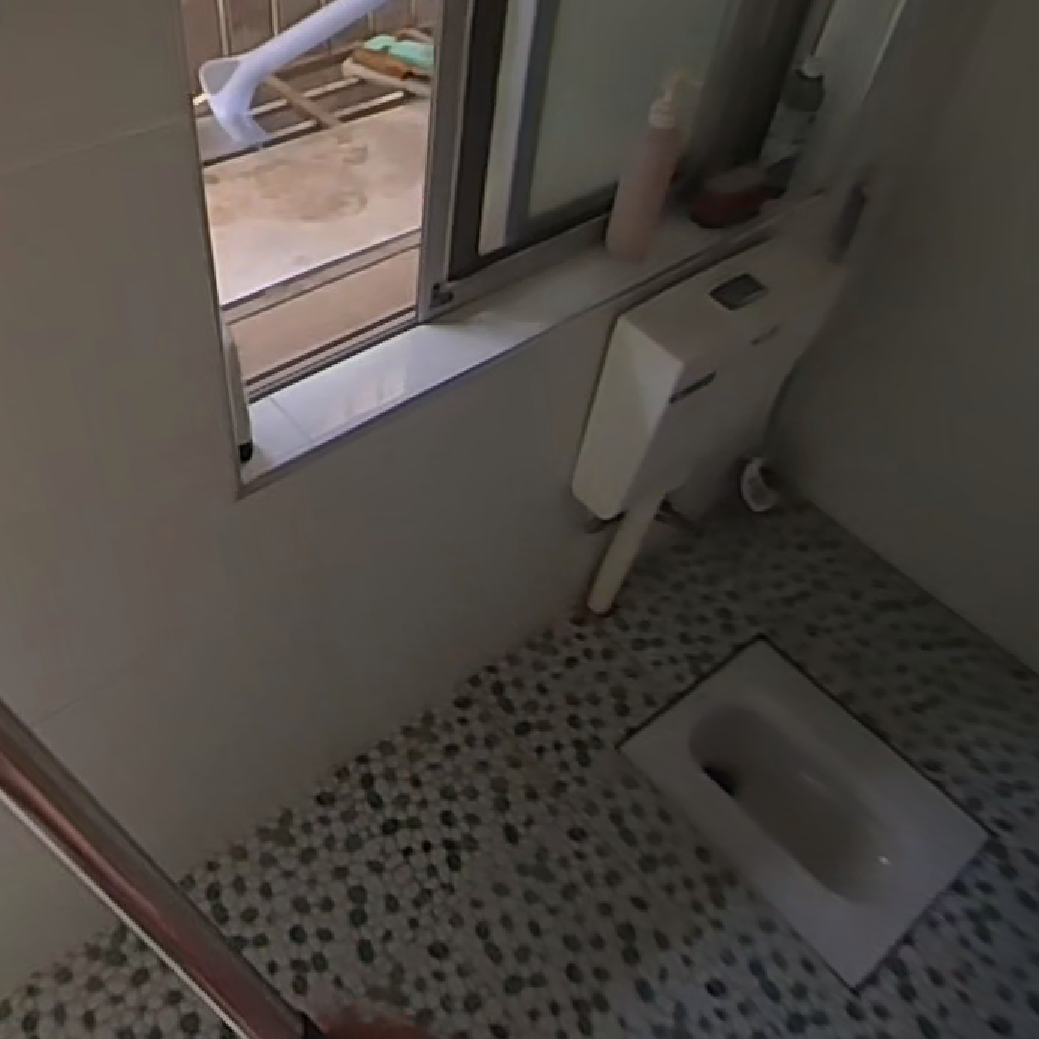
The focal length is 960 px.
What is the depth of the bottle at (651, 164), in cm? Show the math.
Edge pixels: (680, 71), (620, 258)
True span: about 25.2 cm
Span in pixels = sqrt((680 - 620)^2 + (258 - 71)^2) = 196 px
Depth = focal length * true span / span in pixels = 960 * 25.2 / 196 = 123.4 cm
